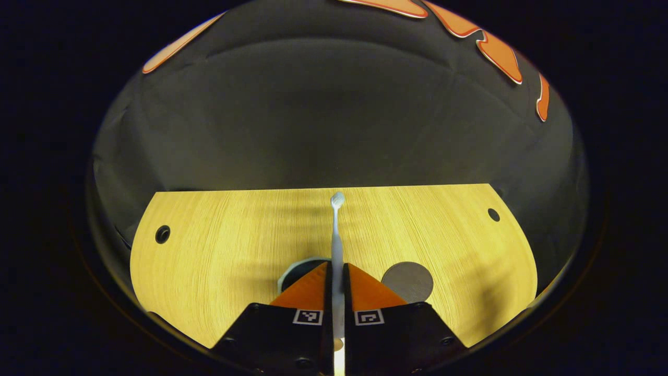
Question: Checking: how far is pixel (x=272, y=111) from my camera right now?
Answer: 19.6 centimeters.

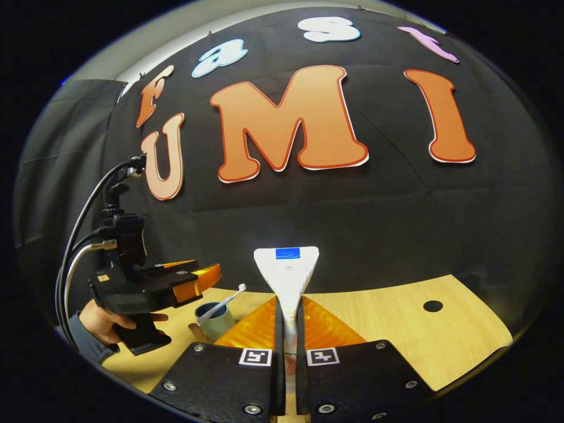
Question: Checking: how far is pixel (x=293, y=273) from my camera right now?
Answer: 13.8 centimeters.

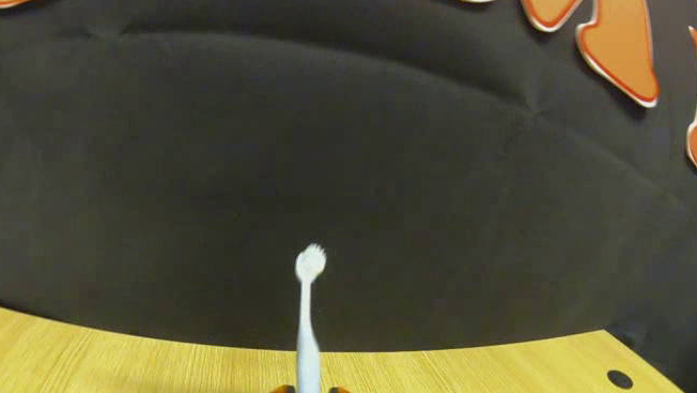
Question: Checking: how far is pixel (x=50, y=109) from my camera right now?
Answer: 18.5 centimeters.

